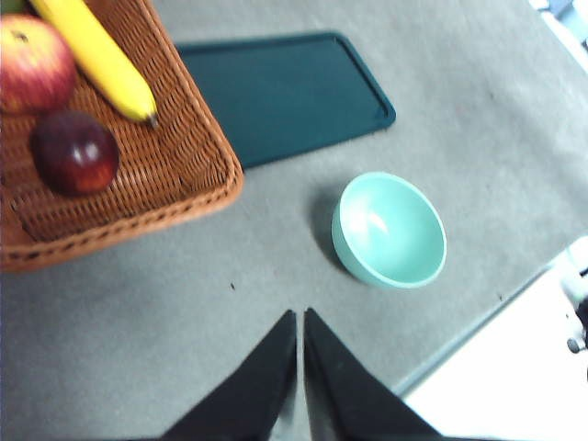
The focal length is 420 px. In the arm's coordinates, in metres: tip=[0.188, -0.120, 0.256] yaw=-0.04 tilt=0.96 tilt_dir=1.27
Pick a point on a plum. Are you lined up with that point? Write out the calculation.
Plum: at (76, 152)
Spot straight below the gripper: (194, 418)
Error right in the image ≈ -0.114 m
Error up in the image ≈ 0.159 m
Image right, in the arm's axes = (cos(yaw), sin(yaw)) = (cos(-0.04), sin(-0.04)) = (0.999, -0.040)
Image up, in the arm's axes = (-sin(yaw), cos(yaw)) = (0.040, 0.999)
Move = error right · image right + error up · image up = -0.114 · (0.999, -0.040) + 0.159 · (0.040, 0.999) = (-0.108, 0.163) m
New position = tip + move = (0.188, -0.120) + (-0.108, 0.163) = (0.080, 0.043) m
Length of the move = √((-0.108)² + 0.163²) = 0.196 m
Lined up (within 0.02 m)? 0.196 ≥ 0.02, so no
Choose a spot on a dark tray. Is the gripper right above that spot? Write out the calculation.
Dark tray: at (286, 92)
Spot straight below the gripper: (194, 418)
Error right in the image ≈ 0.059 m
Error up in the image ≈ 0.355 m
Image right, in the arm's axes = (cos(yaw), sin(yaw)) = (cos(-0.04), sin(-0.04)) = (0.999, -0.040)
Image up, in the arm's axes = (-sin(yaw), cos(yaw)) = (0.040, 0.999)
Move = error right · image right + error up · image up = 0.059 · (0.999, -0.040) + 0.355 · (0.040, 0.999) = (0.073, 0.352) m
New position = tip + move = (0.188, -0.120) + (0.073, 0.352) = (0.261, 0.232) m
Length of the move = √(0.073² + 0.352²) = 0.359 m
Lined up (within 0.02 m)? 0.359 ≥ 0.02, so no
